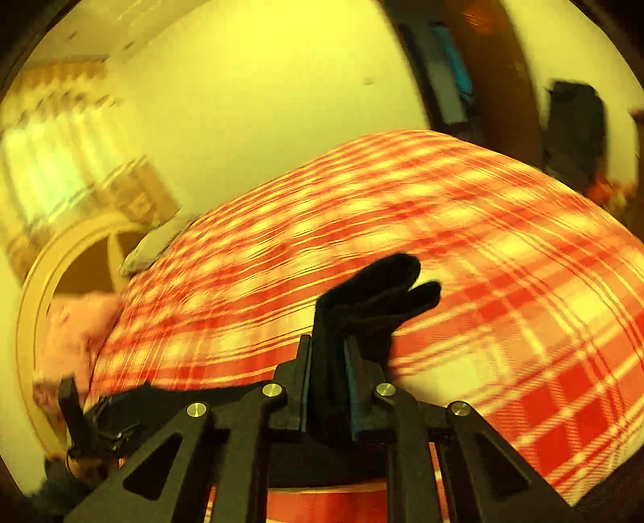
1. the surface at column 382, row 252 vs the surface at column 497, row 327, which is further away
the surface at column 382, row 252
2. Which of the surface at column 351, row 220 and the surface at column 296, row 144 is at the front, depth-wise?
the surface at column 351, row 220
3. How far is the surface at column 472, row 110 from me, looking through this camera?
roughly 2756mm
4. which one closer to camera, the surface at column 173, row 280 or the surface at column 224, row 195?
the surface at column 173, row 280
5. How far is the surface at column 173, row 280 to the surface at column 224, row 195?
roughly 1621mm
